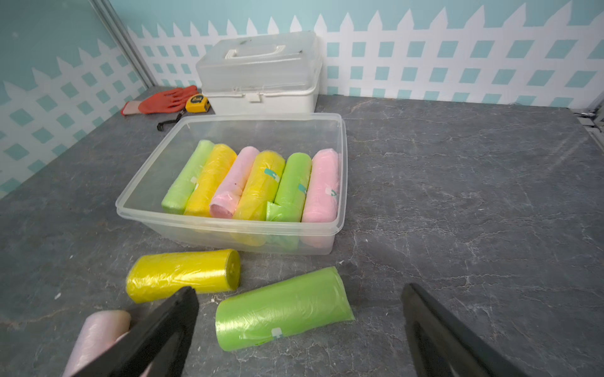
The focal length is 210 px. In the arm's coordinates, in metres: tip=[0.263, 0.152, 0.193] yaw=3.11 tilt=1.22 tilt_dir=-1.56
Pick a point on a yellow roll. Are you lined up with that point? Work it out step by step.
Yellow roll: at (208, 271)
Where the gripper would land, going straight down: (319, 356)
Gap right in the picture ~ -0.127 m
Gap up in the picture ~ 0.074 m
Picture right, in the arm's axes = (cos(yaw), sin(yaw)) = (cos(3.11), sin(3.11)) = (-1.000, 0.032)
Picture up, in the arm's axes = (-sin(yaw), cos(yaw)) = (-0.032, -1.000)
Move = gap right * picture right + gap up * picture up = -0.127 * (-1.000, 0.032) + 0.074 * (-0.032, -1.000) = (0.125, -0.078) m
New position = tip + move = (0.263, 0.152) + (0.125, -0.078) = (0.388, 0.074) m
Length of the move = sqrt(0.125**2 + (-0.078)**2) = 0.147 m
Lined up (within 0.02 m)? 0.147 >= 0.02, so no
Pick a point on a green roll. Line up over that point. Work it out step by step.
Green roll: at (300, 304)
Where the gripper would land, going straight down: (319, 356)
Gap right in the picture ~ -0.015 m
Gap up in the picture ~ 0.039 m
Picture right, in the arm's axes = (cos(yaw), sin(yaw)) = (cos(3.11), sin(3.11)) = (-1.000, 0.032)
Picture up, in the arm's axes = (-sin(yaw), cos(yaw)) = (-0.032, -1.000)
Move = gap right * picture right + gap up * picture up = -0.015 * (-1.000, 0.032) + 0.039 * (-0.032, -1.000) = (0.014, -0.039) m
New position = tip + move = (0.263, 0.152) + (0.014, -0.039) = (0.277, 0.113) m
Length of the move = sqrt(0.014**2 + (-0.039)**2) = 0.041 m
Lined up to begin with (within 0.02 m)? 0.041 >= 0.02, so no
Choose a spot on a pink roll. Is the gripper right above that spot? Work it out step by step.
Pink roll: at (225, 200)
Where the gripper would land, going straight down: (319, 356)
Gap right in the picture ~ -0.123 m
Gap up in the picture ~ 0.164 m
Picture right, in the arm's axes = (cos(yaw), sin(yaw)) = (cos(3.11), sin(3.11)) = (-1.000, 0.032)
Picture up, in the arm's axes = (-sin(yaw), cos(yaw)) = (-0.032, -1.000)
Move = gap right * picture right + gap up * picture up = -0.123 * (-1.000, 0.032) + 0.164 * (-0.032, -1.000) = (0.118, -0.168) m
New position = tip + move = (0.263, 0.152) + (0.118, -0.168) = (0.381, -0.016) m
Length of the move = sqrt(0.118**2 + (-0.168)**2) = 0.205 m
Lined up (within 0.02 m)? 0.205 >= 0.02, so no
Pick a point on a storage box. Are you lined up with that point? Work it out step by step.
Storage box: at (288, 134)
Where the gripper would land, going straight down: (319, 356)
Gap right in the picture ~ -0.034 m
Gap up in the picture ~ 0.297 m
Picture right, in the arm's axes = (cos(yaw), sin(yaw)) = (cos(3.11), sin(3.11)) = (-1.000, 0.032)
Picture up, in the arm's axes = (-sin(yaw), cos(yaw)) = (-0.032, -1.000)
Move = gap right * picture right + gap up * picture up = -0.034 * (-1.000, 0.032) + 0.297 * (-0.032, -1.000) = (0.024, -0.298) m
New position = tip + move = (0.263, 0.152) + (0.024, -0.298) = (0.287, -0.146) m
Length of the move = sqrt(0.024**2 + (-0.298)**2) = 0.299 m
Lined up (within 0.02 m)? 0.299 >= 0.02, so no
